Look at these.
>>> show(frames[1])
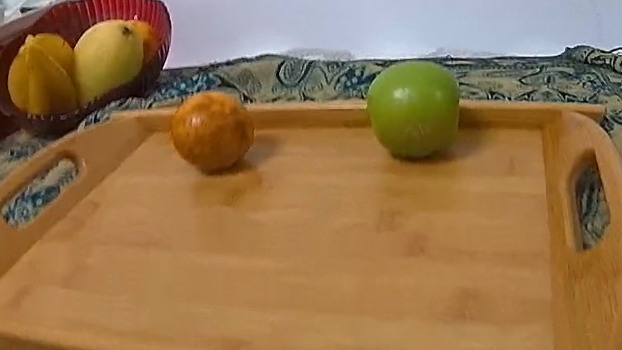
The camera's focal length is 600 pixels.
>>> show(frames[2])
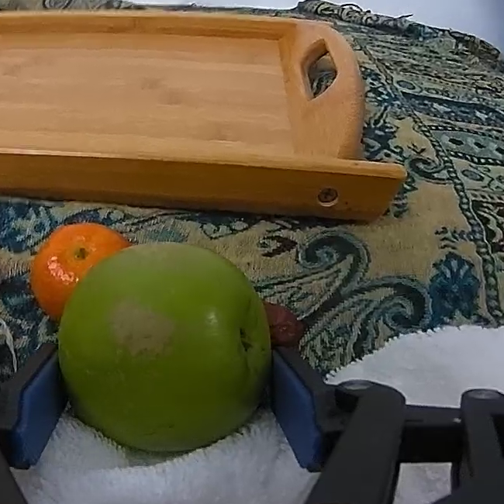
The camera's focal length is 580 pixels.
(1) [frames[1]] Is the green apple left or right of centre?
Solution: Right.
